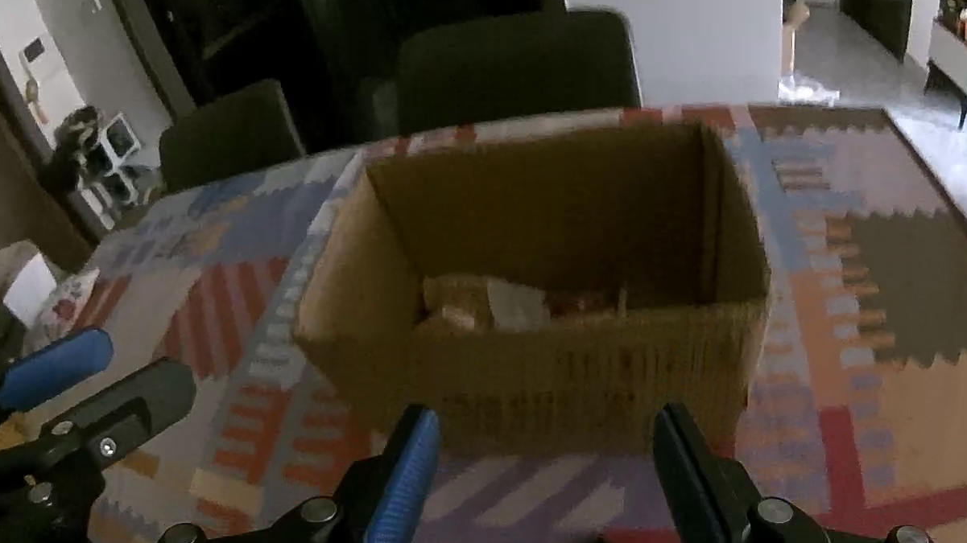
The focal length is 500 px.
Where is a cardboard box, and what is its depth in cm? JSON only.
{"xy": [643, 208], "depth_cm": 32.8}
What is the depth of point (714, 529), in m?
0.073
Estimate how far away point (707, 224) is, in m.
0.322
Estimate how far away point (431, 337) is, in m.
0.210
